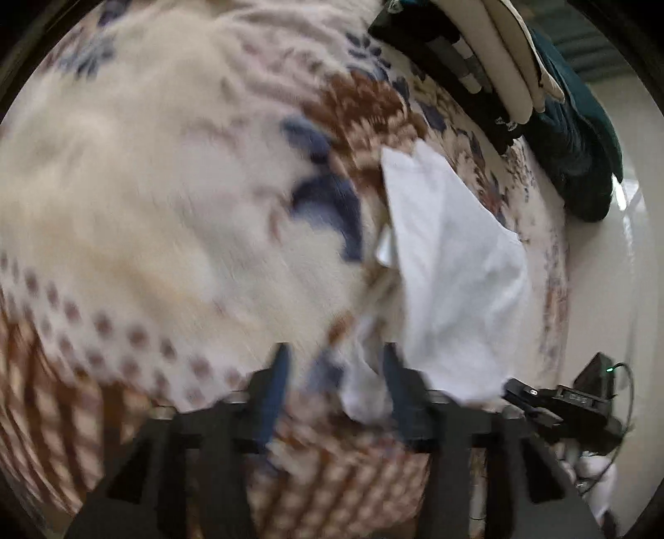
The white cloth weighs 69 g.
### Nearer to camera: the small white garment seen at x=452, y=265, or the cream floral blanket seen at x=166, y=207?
The cream floral blanket is in front.

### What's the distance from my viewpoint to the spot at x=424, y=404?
Approximately 7.4 centimetres.

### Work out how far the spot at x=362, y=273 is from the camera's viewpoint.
Roughly 16.6 centimetres.

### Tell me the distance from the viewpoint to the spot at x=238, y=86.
That's 11.9 centimetres.

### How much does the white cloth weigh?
69 g

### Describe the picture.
A wrist-camera view shows a white cloth on a patterned floral blanket, with black gripper fingers in front, a stack of folded fabric at the top right and another black device at the lower right.

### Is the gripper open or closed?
The gripper is open.

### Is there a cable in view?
Yes, a black one.

